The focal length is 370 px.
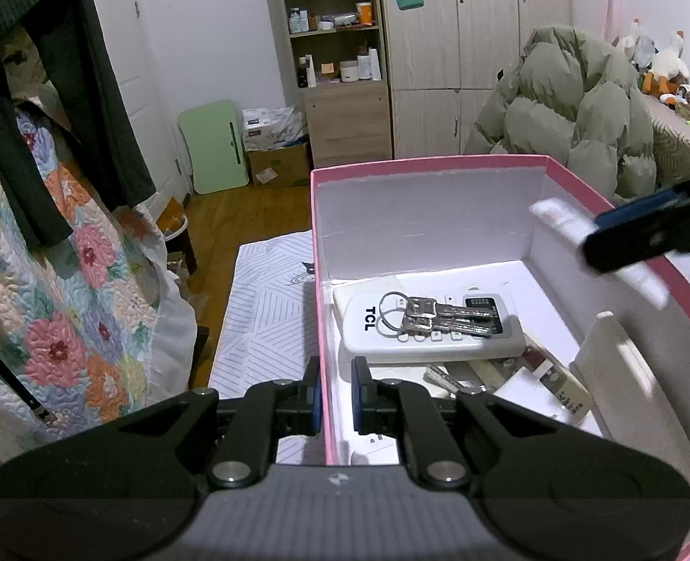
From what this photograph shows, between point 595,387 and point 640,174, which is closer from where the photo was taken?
point 595,387

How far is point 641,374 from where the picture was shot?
155 millimetres

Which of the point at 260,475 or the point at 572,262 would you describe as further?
the point at 572,262

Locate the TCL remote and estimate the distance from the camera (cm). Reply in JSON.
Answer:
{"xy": [430, 342], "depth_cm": 21.9}

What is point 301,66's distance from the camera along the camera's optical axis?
166.4 cm

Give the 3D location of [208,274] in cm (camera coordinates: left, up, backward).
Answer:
(60.0, 2.8, -154.3)

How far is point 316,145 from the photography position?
6.131ft

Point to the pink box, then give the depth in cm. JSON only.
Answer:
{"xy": [430, 165], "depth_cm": 26.0}

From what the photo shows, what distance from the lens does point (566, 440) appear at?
6.2 centimetres

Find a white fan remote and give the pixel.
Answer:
(563,219)

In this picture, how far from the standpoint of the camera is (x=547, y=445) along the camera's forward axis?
6.1 cm

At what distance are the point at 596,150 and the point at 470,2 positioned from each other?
1.315m

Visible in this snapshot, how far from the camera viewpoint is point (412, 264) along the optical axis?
1.035 feet

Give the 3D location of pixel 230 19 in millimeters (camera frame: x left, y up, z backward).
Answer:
(633, 1471, -1606)

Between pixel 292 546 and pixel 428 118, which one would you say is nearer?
pixel 292 546

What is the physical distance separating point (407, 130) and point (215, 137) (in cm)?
114.7

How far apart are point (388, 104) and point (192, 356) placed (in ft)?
4.961

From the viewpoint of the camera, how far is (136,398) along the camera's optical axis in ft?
2.528

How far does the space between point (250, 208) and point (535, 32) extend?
1640 mm

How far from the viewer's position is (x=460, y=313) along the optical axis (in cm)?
23.0
